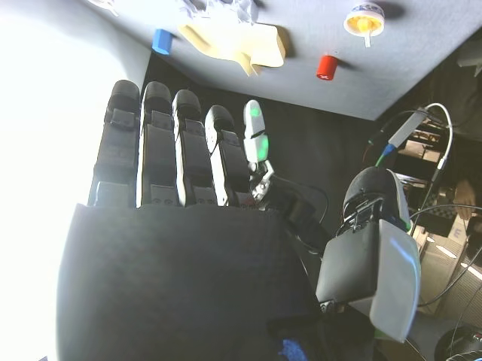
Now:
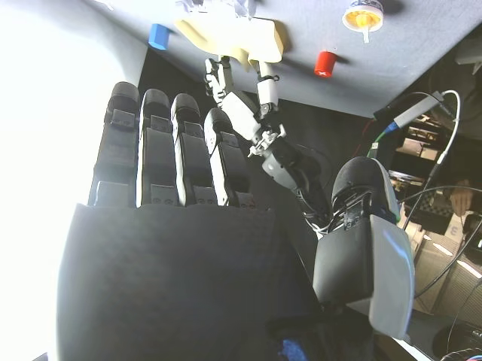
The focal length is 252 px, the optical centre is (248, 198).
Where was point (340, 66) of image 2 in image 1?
[341, 70]
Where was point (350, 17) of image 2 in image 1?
[351, 22]
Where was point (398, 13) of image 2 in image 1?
[399, 17]
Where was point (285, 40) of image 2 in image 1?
[286, 44]
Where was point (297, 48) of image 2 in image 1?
[298, 52]
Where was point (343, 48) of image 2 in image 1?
[345, 52]
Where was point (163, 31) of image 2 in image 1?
[166, 36]
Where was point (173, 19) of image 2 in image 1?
[177, 25]
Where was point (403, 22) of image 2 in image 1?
[404, 27]
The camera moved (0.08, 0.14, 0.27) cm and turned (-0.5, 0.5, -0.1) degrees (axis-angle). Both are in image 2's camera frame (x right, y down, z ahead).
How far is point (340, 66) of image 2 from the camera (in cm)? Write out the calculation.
Same point in image 1: (341, 70)
Lens distortion: small
Without the rotation = (341, 70) rotated by (0.5, -0.5, 0.1) degrees = (339, 68)
Disparity in y = 68 − 66 = 2 px, too small to triangulate
Depth ≈ 44.5 cm
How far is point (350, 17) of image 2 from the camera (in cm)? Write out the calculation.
Same point in image 1: (351, 22)
Lens distortion: too large to triangulate
Depth ≈ 27.1 cm
